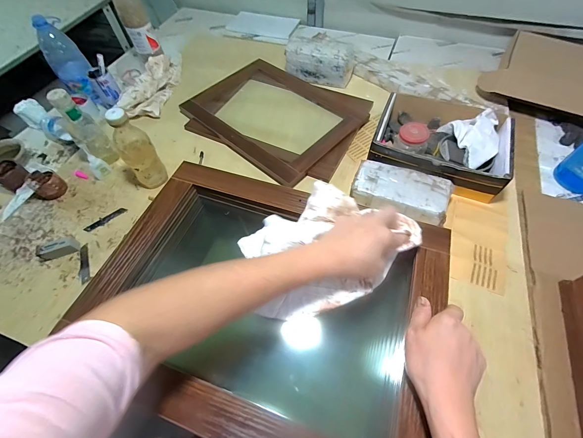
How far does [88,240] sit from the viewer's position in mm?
649

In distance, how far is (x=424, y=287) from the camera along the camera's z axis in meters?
0.38

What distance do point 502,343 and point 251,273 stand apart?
48.9 cm

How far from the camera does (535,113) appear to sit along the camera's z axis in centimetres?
85.9

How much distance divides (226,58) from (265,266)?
97.2 cm

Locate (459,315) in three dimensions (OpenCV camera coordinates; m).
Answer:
(0.207, 0.119, 0.341)

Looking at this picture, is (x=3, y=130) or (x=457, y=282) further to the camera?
(x=3, y=130)

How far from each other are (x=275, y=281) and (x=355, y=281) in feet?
0.41

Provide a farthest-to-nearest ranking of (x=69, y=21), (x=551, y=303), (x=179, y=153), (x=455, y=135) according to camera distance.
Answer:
1. (x=69, y=21)
2. (x=179, y=153)
3. (x=455, y=135)
4. (x=551, y=303)

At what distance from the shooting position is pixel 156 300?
0.25m

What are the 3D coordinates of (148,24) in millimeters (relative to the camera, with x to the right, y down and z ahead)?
(-496, -672, 956)

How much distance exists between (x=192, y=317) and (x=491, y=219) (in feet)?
2.21

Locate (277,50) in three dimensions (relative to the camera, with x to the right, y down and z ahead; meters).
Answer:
(-0.053, -0.631, 1.034)

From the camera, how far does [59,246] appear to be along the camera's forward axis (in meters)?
0.60

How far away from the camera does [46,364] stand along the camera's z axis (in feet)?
0.63

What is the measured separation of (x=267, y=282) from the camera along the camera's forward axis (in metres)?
0.30

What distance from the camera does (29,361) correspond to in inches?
7.73

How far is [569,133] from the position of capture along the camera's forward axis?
0.79 m

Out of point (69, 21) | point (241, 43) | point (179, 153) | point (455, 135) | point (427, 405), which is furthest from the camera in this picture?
point (69, 21)

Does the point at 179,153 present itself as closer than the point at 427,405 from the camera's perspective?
No

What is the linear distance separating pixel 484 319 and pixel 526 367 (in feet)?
0.29

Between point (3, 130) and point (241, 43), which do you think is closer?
point (241, 43)

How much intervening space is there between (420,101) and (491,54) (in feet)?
1.82
